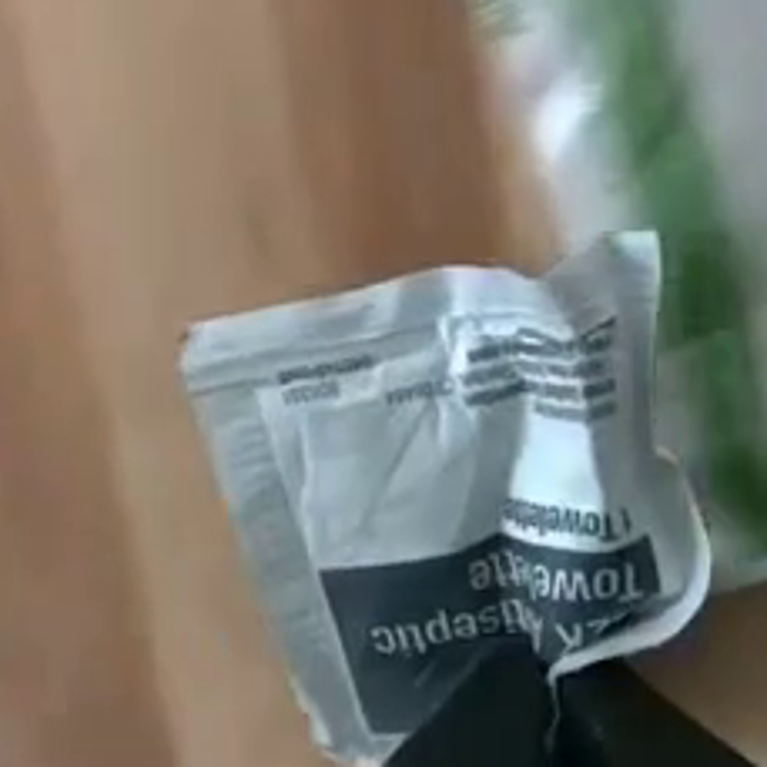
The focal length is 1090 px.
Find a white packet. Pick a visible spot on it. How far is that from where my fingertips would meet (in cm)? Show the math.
Where the fingertips would meet: pixel (550, 711), depth ≈ 11.0 cm
White packet: pixel (453, 490), depth ≈ 9.7 cm
Ahead = object depth − fingertip depth = 9.7 − 11.0 = -1.3 cm
Right of the fingertips ≈ -1.0 cm
Down from the fingertips ≈ -2.2 cm
Distance = √(ahead² + right² + down²) = √((-1.3)² + (-1.0)² + (-2.2)²) = 2.7 cm
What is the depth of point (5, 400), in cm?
10.7
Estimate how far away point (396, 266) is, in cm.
9.5
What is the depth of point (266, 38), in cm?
9.2
